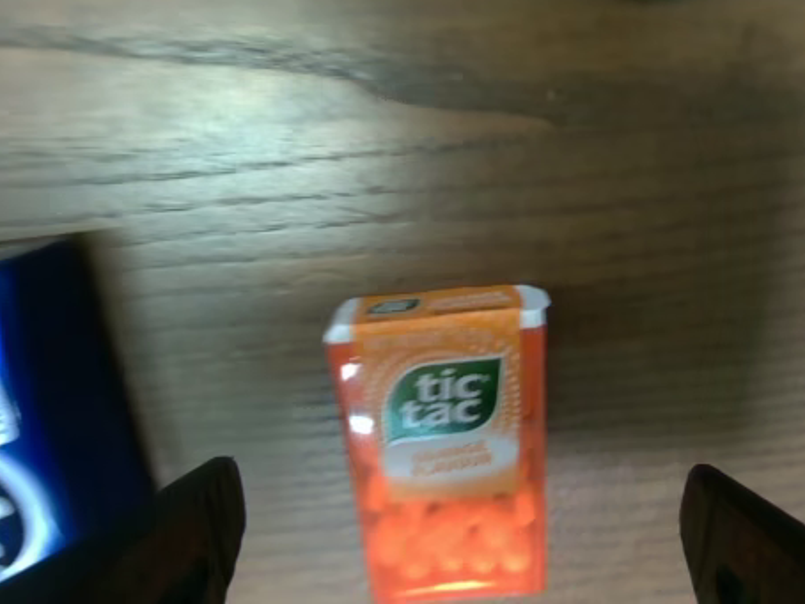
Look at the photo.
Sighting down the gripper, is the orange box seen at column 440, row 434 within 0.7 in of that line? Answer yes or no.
yes
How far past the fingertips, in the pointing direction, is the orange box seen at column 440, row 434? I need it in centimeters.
0.8
